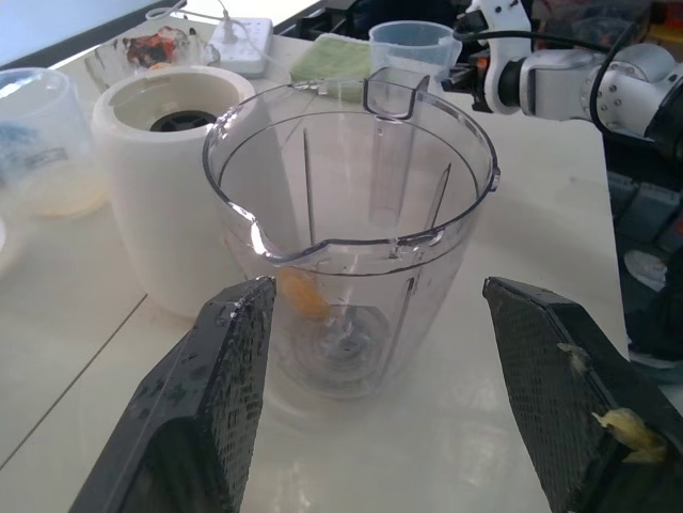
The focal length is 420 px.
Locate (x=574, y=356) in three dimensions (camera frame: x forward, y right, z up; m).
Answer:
(0.065, 0.036, -0.015)

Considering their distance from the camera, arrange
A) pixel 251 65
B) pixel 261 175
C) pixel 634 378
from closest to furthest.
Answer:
pixel 634 378, pixel 261 175, pixel 251 65

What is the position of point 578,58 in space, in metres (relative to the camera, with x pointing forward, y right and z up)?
(0.356, 0.206, 0.173)

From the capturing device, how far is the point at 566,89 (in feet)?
1.20

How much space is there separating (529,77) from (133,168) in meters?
0.34

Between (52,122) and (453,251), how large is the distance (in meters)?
0.37

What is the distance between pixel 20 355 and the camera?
0.31 meters

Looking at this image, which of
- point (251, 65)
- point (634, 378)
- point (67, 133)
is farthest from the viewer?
point (251, 65)

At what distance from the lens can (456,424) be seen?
0.29m

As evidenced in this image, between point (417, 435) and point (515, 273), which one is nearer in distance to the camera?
point (417, 435)

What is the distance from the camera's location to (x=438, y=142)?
0.732 feet

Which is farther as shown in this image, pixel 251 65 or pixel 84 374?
pixel 251 65

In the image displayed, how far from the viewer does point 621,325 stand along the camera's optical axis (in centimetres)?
34.8

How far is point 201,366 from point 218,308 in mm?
15

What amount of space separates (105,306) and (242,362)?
0.33 metres

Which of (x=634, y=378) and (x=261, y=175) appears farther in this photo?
(x=261, y=175)

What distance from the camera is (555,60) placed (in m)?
0.37

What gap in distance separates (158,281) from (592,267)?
0.38 m

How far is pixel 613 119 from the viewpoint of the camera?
1.114 ft

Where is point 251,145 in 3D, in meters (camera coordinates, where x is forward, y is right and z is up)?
(0.226, -0.047, 0.061)

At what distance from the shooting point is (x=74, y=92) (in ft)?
1.25

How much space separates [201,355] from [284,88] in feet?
0.64

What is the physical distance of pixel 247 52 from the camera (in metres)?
0.64
